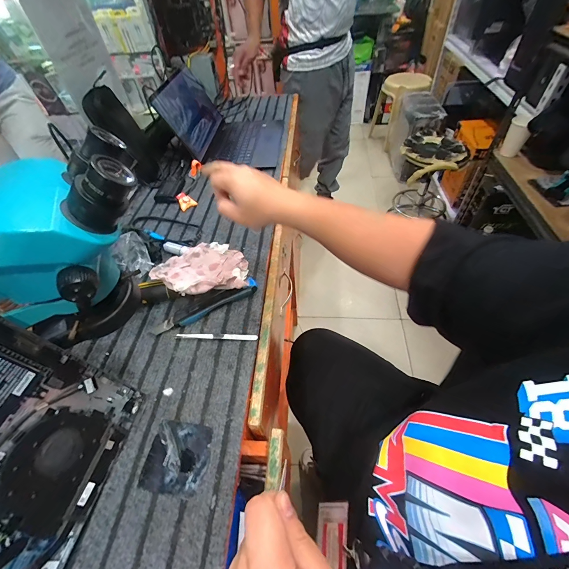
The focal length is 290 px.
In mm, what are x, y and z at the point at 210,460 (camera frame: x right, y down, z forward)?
(-93, 219, 356)

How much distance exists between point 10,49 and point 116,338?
204.4 centimetres

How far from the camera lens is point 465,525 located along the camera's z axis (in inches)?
8.98

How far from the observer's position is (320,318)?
1377 mm

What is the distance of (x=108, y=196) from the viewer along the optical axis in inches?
9.20

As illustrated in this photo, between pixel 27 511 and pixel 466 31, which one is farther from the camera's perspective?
pixel 466 31

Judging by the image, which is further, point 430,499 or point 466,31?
point 466,31

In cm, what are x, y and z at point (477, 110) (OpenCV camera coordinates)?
(116.2, -104.4, 171.5)

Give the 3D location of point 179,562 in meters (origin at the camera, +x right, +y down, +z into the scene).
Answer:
(-0.110, 0.292, 0.300)

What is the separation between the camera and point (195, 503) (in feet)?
1.082

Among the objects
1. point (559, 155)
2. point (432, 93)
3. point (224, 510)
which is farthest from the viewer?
point (432, 93)

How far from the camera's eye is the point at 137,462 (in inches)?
14.23

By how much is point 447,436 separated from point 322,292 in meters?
1.190

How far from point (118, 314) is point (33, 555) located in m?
0.239

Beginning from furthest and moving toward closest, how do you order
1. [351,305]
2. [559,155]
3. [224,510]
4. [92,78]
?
[351,305] > [559,155] > [92,78] > [224,510]

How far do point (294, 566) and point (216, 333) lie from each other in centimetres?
32.2

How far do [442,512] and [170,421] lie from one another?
323 millimetres

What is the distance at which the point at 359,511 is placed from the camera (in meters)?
0.338

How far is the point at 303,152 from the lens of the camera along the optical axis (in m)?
1.493

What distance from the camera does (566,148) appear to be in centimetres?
88.0

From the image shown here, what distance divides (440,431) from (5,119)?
197.2 cm

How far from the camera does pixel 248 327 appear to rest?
0.473 meters

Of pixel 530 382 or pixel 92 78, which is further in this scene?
pixel 92 78
